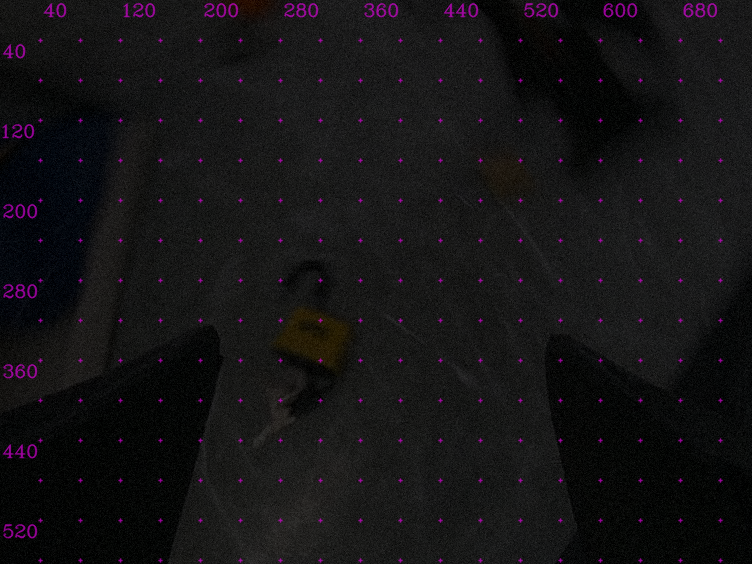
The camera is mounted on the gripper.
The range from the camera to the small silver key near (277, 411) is 40cm.
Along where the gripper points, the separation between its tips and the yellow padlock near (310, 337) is 13cm.
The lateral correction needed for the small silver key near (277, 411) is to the left.
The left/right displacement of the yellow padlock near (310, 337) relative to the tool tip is 6cm left.
